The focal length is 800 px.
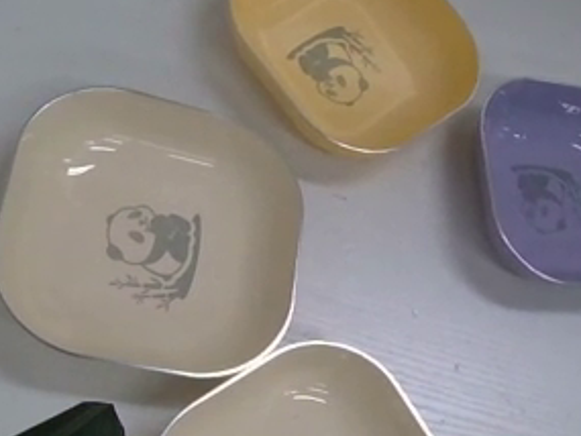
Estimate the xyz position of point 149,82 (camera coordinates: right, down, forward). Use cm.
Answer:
(-7.7, -7.4, 47.2)

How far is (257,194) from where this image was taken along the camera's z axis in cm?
44.8

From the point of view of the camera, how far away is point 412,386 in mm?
443

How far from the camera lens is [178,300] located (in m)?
0.42

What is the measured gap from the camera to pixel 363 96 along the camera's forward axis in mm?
513

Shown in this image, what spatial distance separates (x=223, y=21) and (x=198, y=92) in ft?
0.18

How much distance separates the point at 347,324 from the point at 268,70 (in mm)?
151

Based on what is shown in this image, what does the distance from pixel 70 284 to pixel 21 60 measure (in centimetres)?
12.8

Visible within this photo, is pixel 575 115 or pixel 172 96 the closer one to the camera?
pixel 172 96

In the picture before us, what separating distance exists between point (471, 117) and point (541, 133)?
0.05 meters

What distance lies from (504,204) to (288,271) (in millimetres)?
172

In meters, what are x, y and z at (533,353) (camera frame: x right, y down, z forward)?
(0.150, 0.083, 0.476)

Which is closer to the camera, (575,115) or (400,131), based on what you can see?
(400,131)

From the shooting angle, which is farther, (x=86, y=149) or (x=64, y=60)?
(x=64, y=60)

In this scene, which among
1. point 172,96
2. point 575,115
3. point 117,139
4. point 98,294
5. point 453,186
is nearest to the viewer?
point 98,294

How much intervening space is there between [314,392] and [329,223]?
4.07 inches

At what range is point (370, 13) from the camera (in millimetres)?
533

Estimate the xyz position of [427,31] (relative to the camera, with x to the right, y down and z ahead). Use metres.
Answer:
(0.089, -0.119, 0.528)

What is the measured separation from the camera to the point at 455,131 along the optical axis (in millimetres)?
526

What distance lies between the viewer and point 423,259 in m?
0.48

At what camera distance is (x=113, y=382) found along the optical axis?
0.40 metres

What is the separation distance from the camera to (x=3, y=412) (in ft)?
1.24

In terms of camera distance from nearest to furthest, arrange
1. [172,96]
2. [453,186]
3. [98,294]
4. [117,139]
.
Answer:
[98,294], [117,139], [172,96], [453,186]
